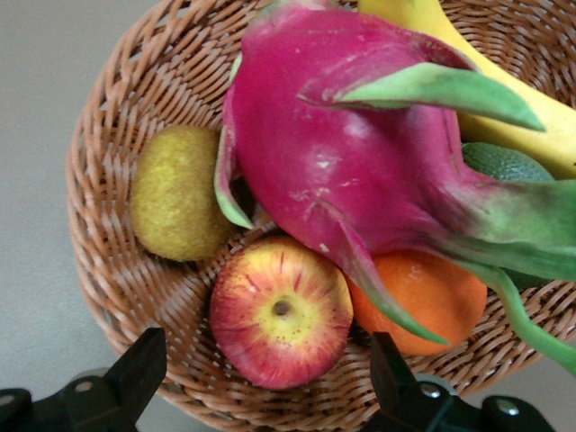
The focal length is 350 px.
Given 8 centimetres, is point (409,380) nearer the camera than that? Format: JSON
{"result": false}
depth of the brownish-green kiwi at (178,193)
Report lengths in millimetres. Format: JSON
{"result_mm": 159}
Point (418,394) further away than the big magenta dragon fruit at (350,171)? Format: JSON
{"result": false}
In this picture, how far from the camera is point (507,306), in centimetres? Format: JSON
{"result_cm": 14.5}
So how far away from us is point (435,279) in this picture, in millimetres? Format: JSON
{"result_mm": 162}
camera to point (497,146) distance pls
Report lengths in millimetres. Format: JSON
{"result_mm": 198}
